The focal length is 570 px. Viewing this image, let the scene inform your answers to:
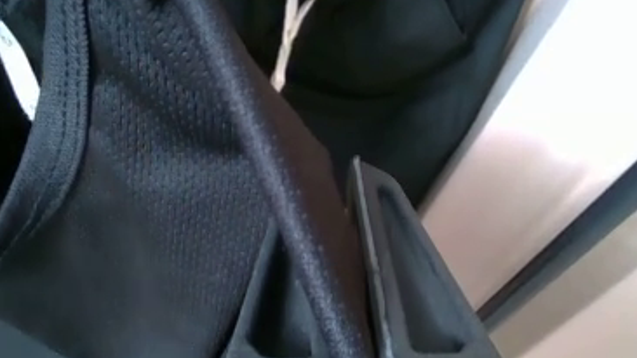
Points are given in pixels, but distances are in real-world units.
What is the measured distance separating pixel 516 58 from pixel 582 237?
30.5 centimetres

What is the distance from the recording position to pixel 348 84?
2.096ft

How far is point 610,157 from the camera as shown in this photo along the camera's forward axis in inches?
20.15

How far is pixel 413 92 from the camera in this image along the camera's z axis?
65.4cm

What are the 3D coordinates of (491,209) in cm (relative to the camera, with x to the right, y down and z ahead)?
(20.2, 3.6, 67.0)

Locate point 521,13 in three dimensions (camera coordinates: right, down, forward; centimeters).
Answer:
(20.0, -16.5, 57.4)

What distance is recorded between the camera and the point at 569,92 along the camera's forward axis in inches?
21.28

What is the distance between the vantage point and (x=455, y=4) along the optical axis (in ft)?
1.89

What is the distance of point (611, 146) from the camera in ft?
1.67

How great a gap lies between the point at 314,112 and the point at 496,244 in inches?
10.44

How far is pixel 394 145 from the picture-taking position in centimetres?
70.0

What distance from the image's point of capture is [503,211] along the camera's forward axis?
2.138 ft

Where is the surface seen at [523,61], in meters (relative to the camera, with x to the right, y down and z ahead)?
(0.206, -0.119, 0.585)

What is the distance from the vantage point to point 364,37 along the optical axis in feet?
1.99
